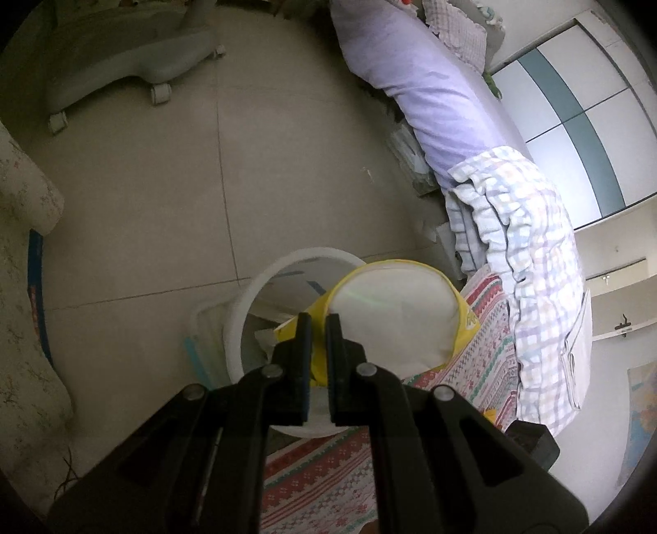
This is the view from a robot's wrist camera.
<question>What's the depth to the checked blanket at (529, 263) in centimetres?</question>
<answer>35.2 centimetres, roughly.</answer>
<question>What's the distance from my viewpoint to point (514, 165) in centimetres?</question>
<answer>Roughly 37.4 centimetres.</answer>
<question>Can you tell me whether point (158, 195) or the white trash bin at (263, 283) is closer to the camera?</question>
<answer>The nearer one is the white trash bin at (263, 283).</answer>
<question>Check if the purple sheet at (435, 98) is closer to camera than point (520, 263).</question>
<answer>no</answer>
<question>Need to know if point (361, 104) is further from the camera than point (454, 429).</question>
<answer>yes</answer>
<question>How far are point (524, 192) and the purple sheet at (435, 98) from each other in centimetres?</question>
<answer>Just about 33.5 centimetres.</answer>
<question>Give me the range from the camera to point (524, 192). Use centimetres.</question>
<answer>It's roughly 34.2 centimetres from the lens.</answer>
